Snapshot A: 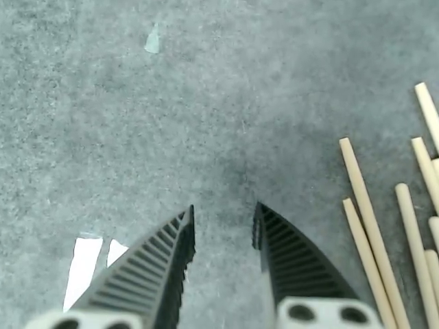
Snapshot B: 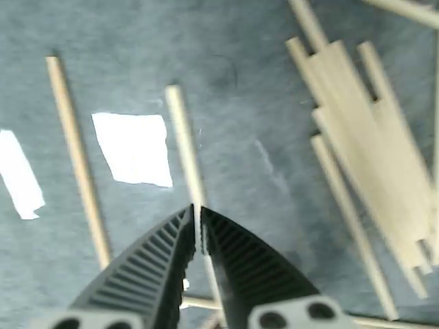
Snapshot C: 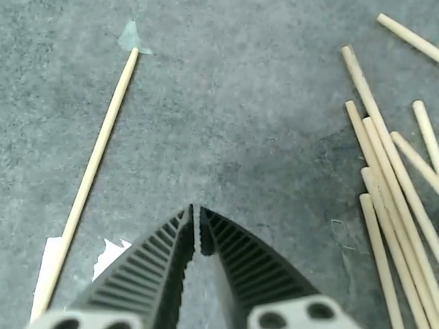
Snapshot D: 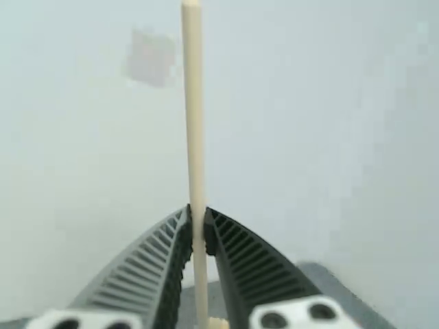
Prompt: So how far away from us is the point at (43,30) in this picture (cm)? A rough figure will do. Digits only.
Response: 30

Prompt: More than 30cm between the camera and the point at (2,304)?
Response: Yes

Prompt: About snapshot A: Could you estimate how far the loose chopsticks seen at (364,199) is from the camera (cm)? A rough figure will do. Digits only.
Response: 16

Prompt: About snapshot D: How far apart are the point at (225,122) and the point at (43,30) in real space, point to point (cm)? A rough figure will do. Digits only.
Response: 25

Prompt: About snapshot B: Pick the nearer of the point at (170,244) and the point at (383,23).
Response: point at (170,244)

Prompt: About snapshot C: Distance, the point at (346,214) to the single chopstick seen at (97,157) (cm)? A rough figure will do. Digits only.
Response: 15

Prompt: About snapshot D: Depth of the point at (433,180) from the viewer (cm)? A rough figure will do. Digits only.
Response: 57

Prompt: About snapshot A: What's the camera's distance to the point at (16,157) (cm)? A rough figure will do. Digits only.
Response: 17

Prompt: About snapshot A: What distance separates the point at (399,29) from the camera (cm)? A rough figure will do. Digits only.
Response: 16

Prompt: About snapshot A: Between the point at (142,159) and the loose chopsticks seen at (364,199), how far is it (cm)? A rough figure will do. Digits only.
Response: 12

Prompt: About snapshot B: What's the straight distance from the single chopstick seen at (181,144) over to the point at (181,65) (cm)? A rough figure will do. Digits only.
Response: 4

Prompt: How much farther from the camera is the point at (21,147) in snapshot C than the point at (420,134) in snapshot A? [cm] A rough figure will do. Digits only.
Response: 3

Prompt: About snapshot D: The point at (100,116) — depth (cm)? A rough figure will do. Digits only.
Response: 37

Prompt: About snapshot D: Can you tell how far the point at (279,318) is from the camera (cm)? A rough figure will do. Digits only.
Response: 7

